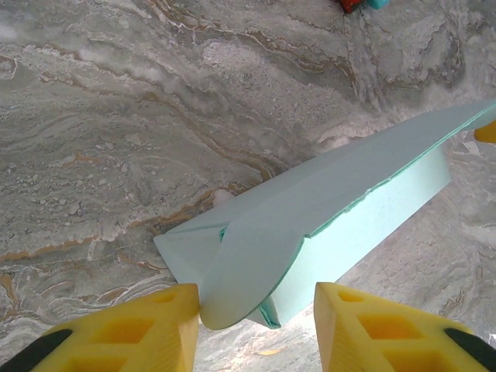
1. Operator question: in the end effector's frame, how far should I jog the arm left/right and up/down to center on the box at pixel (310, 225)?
right by 17 mm / up by 21 mm
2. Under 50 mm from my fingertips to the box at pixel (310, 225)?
yes
